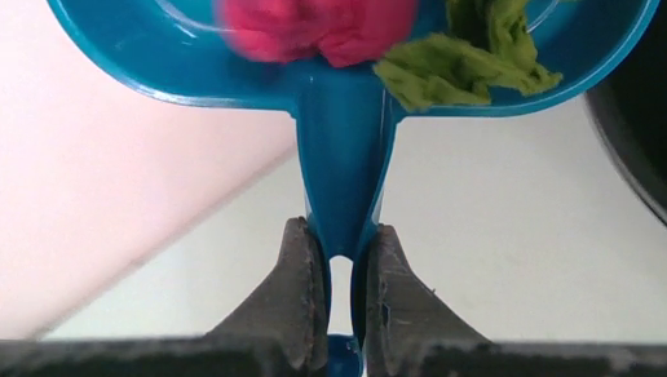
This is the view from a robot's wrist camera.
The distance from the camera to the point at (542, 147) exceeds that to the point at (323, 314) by 37.7 cm.
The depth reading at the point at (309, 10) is 11.2 cm.
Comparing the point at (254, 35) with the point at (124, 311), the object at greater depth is the point at (124, 311).
